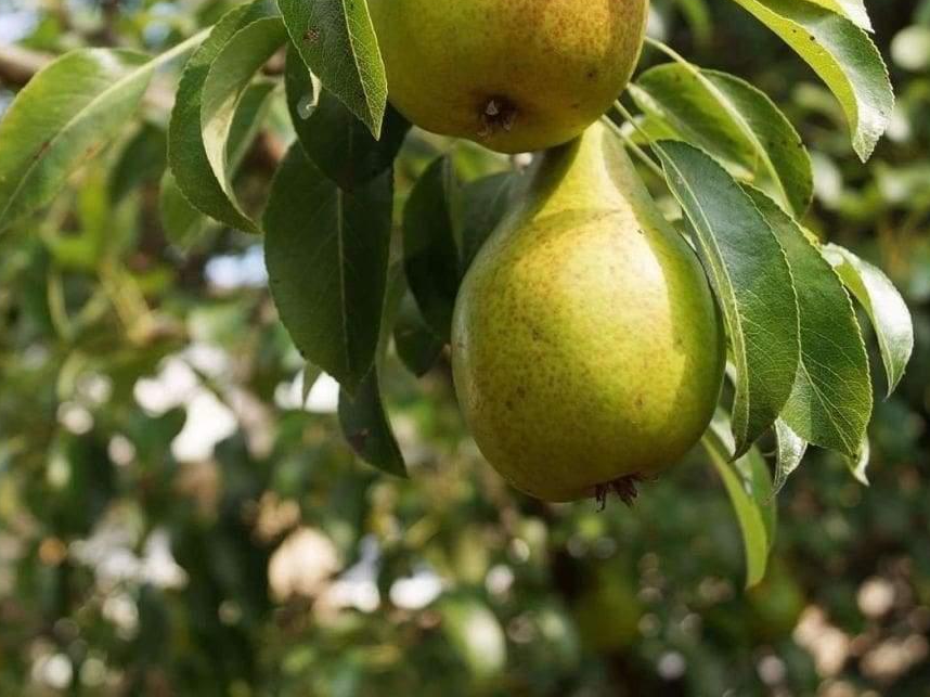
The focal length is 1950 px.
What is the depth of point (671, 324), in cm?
48.7
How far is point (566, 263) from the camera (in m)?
0.49
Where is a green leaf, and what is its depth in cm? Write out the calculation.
Position in the image: (739, 284)
Opposite edges: (693, 146), (777, 415)
Size in pixels = √((777 − 693)² + (415 − 146)²) = 282 px
Physical size ≈ 7.0 cm
Distance from the camera = focal length × physical size ÷ size in pixels = 1950 × 7.0 ÷ 282 = 48.4 cm
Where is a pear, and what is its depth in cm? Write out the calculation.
Position in the image: (585, 333)
Opposite edges: (582, 497), (595, 124)
Size in pixels = √((595 − 582)² + (497 − 124)²) = 373 px
Physical size ≈ 9.3 cm
Distance from the camera = focal length × physical size ÷ size in pixels = 1950 × 9.3 ÷ 373 = 48.6 cm
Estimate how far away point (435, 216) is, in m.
0.58
